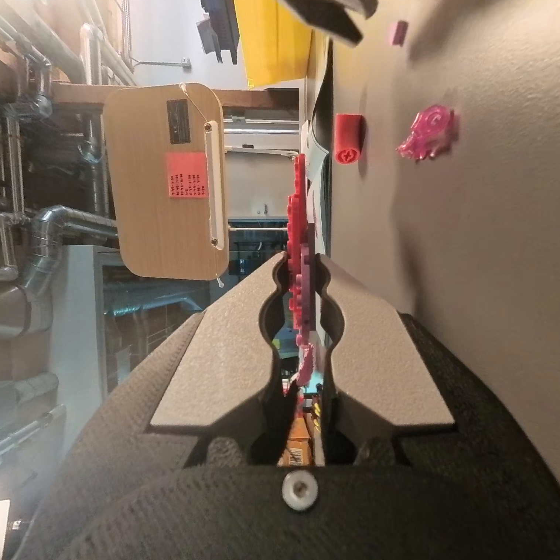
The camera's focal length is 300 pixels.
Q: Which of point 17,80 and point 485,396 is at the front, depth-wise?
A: point 485,396
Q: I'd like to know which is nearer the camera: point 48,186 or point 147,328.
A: point 48,186
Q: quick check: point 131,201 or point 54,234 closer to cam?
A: point 131,201
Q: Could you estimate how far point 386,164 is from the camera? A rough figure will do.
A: 14 centimeters
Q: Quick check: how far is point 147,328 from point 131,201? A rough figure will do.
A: 468 centimeters
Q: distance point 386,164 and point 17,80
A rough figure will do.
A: 370 centimeters
